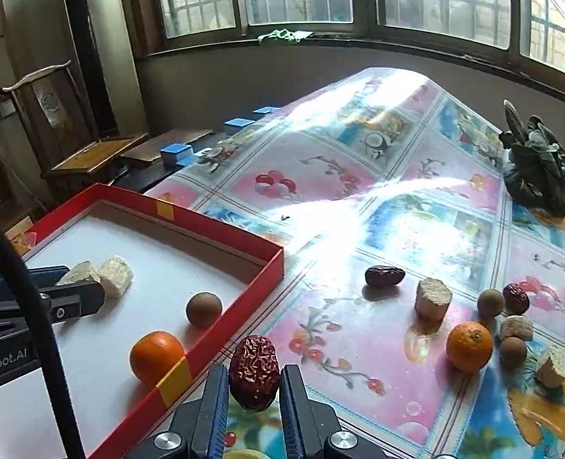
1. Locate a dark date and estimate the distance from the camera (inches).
column 383, row 277, 10.0 in
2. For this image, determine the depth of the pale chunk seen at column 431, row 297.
about 8.9 in
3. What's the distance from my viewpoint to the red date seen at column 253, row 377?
about 4.5 in
